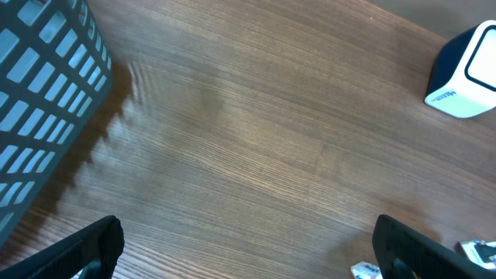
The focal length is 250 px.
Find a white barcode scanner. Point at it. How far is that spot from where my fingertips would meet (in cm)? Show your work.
Where the fingertips would meet: at (245, 229), depth ≈ 9.5 cm
White barcode scanner: at (462, 84), depth ≈ 37.1 cm
Ahead = object depth − fingertip depth = 37.1 − 9.5 = 27.6 cm
Right of the fingertips ≈ 32.0 cm
Down from the fingertips ≈ -11.7 cm
Straight-line distance = √(ahead² + right² + down²) = √(27.6² + 32.0² + (-11.7)²) = 43.8 cm
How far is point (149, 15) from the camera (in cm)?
37.6
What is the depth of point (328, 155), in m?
0.382
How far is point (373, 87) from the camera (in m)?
0.415
